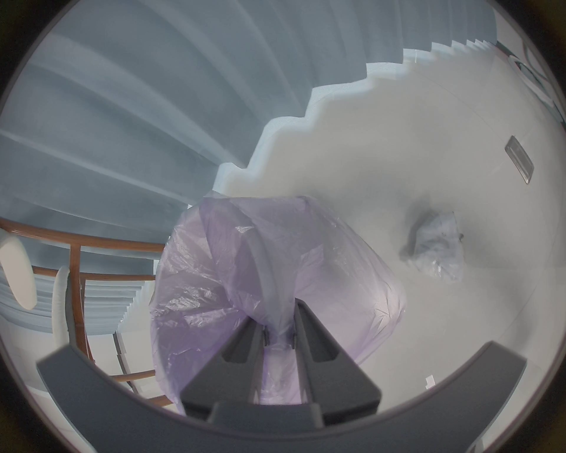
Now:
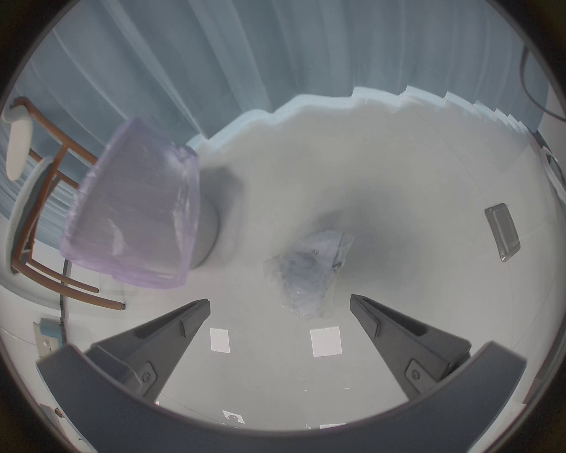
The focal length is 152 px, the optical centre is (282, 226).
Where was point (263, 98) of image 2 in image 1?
[291, 103]
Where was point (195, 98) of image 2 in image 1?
[219, 128]
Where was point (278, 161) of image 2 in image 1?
[347, 164]
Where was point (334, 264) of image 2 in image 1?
[460, 238]
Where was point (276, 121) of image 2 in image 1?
[307, 123]
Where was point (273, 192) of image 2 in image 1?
[365, 197]
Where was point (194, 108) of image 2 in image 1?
[222, 139]
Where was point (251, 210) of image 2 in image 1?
[354, 221]
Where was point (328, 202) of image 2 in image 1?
[417, 189]
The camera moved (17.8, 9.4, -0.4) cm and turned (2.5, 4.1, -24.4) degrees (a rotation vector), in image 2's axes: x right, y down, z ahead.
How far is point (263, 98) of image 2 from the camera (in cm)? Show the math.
In image 1: (291, 103)
Lens distortion: too large to triangulate
Estimated depth ≈ 35.4 cm
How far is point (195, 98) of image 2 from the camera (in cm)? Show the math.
In image 1: (219, 128)
Lens distortion: too large to triangulate
Estimated depth ≈ 30.4 cm
